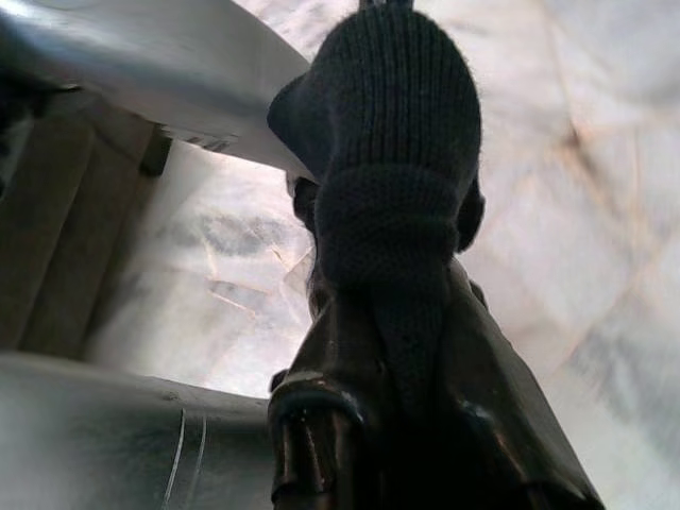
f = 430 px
What distance is the spot at pixel (98,193) from the camera at, in m?
=> Looks like 0.849 meters.
What depth would a depth sensor at the camera report for the spot at pixel (171,405), in m?
=> 0.197 meters.
I'm trying to figure out if the spot at pixel (84,338) or the spot at pixel (670,294) is closer to the camera. Which?
=> The spot at pixel (670,294), it seems.
Which one is closer up, the spot at pixel (350,89) or the spot at pixel (611,101)?
=> I'd say the spot at pixel (350,89).
Give me the range from the camera to the spot at pixel (551,29). I need it in m.
=> 0.866 meters, roughly.
